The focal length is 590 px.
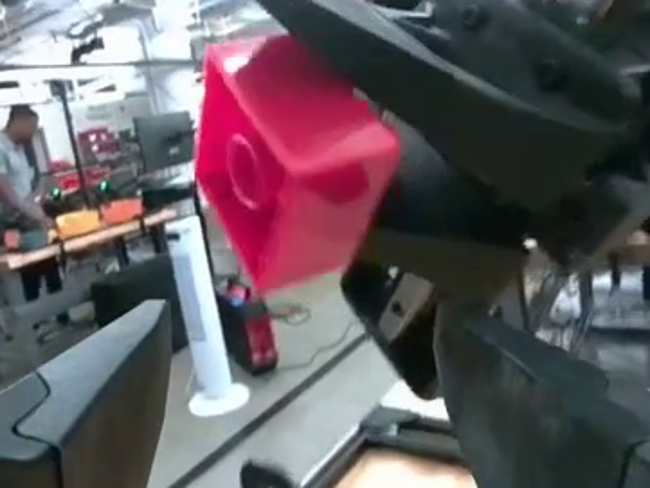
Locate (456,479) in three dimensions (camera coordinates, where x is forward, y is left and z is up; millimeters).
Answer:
(669, -142, -260)

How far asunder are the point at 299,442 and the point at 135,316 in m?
2.50

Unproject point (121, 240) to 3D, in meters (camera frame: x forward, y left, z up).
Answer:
(3.547, 1.279, 0.022)

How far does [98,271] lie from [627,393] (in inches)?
150.38

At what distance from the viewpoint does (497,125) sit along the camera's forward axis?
0.13 metres

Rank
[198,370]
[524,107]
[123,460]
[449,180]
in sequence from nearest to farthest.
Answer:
[123,460], [524,107], [449,180], [198,370]

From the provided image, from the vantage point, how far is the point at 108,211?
11.206 feet

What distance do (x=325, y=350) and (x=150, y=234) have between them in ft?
4.29

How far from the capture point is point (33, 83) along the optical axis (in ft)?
15.04

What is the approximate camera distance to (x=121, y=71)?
5052 millimetres

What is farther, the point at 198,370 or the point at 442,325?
the point at 198,370

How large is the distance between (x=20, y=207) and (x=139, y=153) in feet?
3.69

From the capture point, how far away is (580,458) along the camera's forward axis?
71 millimetres

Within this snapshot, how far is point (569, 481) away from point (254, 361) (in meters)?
3.17

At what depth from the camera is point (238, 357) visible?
3.23 meters

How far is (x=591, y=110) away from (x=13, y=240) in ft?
11.35

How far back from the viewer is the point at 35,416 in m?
0.06

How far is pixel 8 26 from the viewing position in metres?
4.77

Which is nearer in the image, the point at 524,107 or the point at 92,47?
the point at 524,107

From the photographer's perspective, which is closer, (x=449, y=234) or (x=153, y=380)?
(x=153, y=380)

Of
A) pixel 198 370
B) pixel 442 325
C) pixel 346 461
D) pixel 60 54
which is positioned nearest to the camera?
pixel 442 325

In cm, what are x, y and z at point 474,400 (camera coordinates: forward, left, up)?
(9.4, -2.3, -2.4)

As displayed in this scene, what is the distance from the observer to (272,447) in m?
2.45
